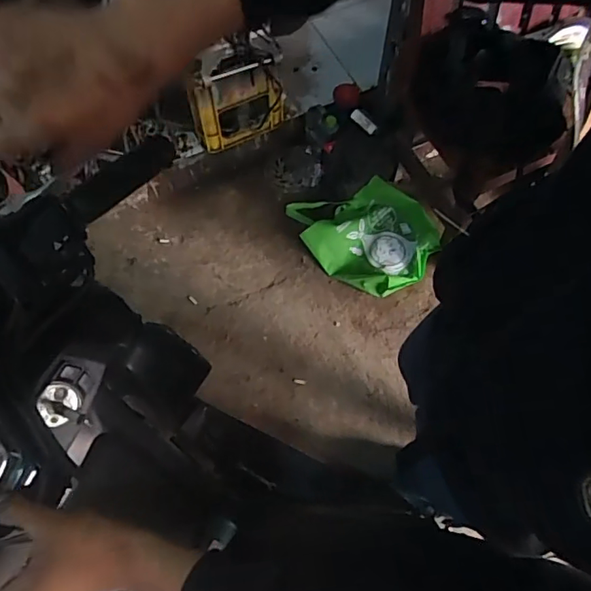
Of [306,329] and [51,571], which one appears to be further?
[306,329]

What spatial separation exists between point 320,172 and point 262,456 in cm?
96.9

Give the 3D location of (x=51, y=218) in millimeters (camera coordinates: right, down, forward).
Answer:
(-215, -68, 455)

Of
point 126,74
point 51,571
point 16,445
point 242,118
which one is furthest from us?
point 242,118

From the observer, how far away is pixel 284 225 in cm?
169.5

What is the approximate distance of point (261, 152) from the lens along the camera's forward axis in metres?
1.781

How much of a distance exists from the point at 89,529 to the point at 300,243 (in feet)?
4.342

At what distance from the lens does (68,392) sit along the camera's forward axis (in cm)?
62.7

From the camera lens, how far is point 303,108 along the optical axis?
1839 millimetres

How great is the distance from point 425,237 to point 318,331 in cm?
43.3

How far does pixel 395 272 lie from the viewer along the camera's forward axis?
1.587 meters

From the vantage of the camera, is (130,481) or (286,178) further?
(286,178)

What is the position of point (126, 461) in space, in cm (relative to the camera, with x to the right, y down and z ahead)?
(-25.1, 24.7, 76.6)

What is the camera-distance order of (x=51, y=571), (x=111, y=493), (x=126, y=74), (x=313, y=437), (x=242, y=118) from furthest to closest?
(x=242, y=118) > (x=313, y=437) > (x=111, y=493) > (x=51, y=571) > (x=126, y=74)

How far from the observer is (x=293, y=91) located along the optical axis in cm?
178.0

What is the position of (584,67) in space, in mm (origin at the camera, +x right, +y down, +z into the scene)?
(478, -376, 853)

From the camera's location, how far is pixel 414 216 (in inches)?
64.89

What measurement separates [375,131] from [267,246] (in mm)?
491

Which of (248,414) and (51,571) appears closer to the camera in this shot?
(51,571)

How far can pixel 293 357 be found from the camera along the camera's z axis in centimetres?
150.3

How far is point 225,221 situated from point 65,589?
55.36 inches

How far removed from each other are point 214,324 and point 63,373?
896mm

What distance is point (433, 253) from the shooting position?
156.1 cm
